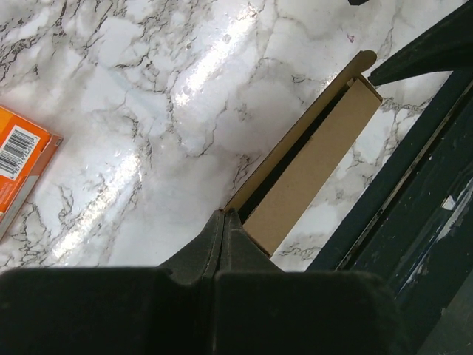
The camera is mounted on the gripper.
(1) Within the frame, could more equal-width items be lined up side by side to the left of the box seen at column 310, row 166 than to its right?
Solution: Yes.
(2) In a per-half count of items, which half's total, left or right, does the orange snack pack seen at column 18, row 160 add to?
Solution: Left.
